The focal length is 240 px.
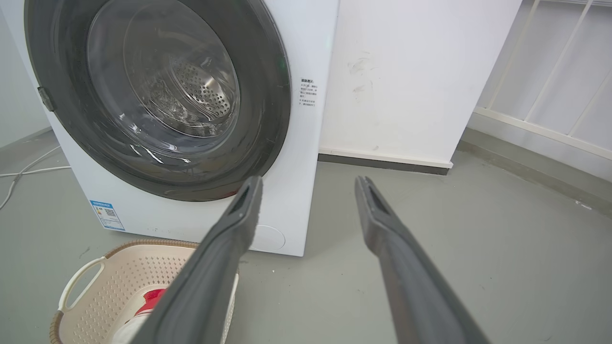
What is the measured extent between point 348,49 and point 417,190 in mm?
655

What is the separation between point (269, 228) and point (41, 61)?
57.0cm

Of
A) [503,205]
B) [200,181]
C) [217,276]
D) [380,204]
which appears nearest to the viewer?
[217,276]

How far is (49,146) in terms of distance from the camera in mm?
1104

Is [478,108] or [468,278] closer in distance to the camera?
[468,278]

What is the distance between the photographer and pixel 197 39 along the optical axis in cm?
43.2

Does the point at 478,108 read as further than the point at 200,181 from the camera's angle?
Yes

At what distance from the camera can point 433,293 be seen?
6.1cm

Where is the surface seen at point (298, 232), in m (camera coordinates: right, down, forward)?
(-0.013, 0.162, 0.624)

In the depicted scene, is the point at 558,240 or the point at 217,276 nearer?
the point at 217,276

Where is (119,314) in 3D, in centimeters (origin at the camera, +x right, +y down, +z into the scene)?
(-42.0, 32.8, 52.1)

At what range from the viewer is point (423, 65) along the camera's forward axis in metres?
0.897

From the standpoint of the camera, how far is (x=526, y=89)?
3.939ft

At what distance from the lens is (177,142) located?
551 mm

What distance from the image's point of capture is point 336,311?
1.957 feet

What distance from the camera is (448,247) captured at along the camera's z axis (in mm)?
787

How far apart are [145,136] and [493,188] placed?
4.558 feet

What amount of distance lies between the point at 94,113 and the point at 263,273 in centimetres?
55.2

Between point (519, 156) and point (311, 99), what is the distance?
1454 mm

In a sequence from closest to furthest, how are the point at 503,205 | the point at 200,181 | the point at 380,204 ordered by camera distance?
the point at 380,204 < the point at 200,181 < the point at 503,205

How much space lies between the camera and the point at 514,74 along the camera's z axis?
3.990 feet

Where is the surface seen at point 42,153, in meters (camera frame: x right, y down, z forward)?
(-1.223, -0.084, 1.054)

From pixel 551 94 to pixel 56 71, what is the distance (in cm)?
187.9
